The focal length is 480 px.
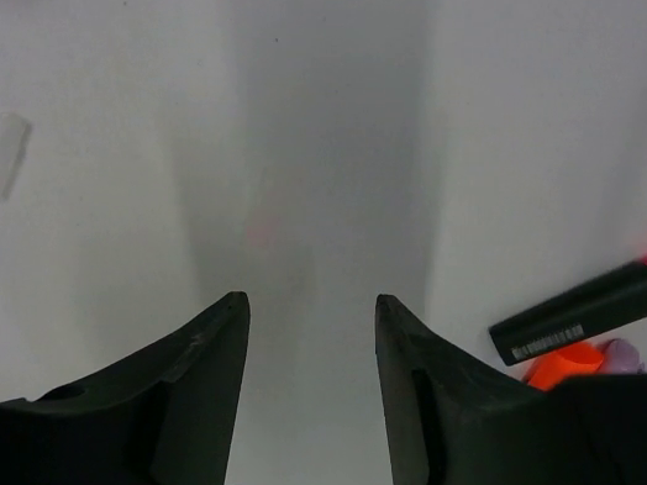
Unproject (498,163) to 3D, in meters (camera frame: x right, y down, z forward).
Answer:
(0.065, -0.029, 0.178)

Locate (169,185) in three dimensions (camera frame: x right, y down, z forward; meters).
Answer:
(-0.055, -0.020, 0.174)

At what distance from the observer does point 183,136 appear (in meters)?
0.17

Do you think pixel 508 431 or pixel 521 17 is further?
pixel 521 17

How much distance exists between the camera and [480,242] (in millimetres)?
197

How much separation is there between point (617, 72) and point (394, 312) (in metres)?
0.12

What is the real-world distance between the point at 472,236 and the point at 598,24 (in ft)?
0.28

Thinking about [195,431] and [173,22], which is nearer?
[195,431]

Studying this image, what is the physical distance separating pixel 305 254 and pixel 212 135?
5.9cm

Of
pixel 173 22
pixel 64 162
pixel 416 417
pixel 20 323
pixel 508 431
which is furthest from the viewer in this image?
pixel 20 323

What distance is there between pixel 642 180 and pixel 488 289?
74 millimetres

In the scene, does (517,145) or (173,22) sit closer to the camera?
(173,22)

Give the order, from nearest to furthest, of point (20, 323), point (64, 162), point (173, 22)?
point (173, 22) → point (64, 162) → point (20, 323)

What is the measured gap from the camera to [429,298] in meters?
0.21

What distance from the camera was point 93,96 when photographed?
6.12 inches

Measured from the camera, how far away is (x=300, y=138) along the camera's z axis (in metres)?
0.17

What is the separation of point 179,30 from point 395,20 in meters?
0.07

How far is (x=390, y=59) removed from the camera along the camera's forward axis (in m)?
0.15

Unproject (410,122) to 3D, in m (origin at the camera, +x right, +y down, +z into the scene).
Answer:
(0.030, -0.041, 0.167)

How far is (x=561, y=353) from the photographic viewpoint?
8.83 inches

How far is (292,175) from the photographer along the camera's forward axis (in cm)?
17.5

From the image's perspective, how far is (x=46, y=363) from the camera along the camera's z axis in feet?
0.72

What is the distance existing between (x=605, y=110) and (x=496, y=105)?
4.0 cm
